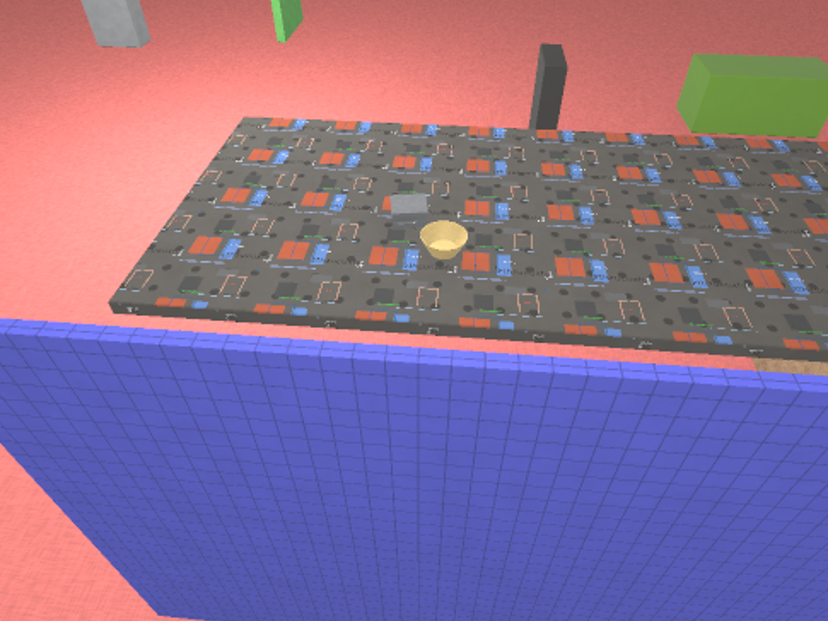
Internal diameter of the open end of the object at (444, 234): 3.2 inches
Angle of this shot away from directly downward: 44 degrees
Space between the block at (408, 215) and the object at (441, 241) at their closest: 1.4 inches
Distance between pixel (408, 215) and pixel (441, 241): 3.1 inches
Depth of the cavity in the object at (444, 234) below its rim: 1.2 inches
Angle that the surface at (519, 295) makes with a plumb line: 90 degrees
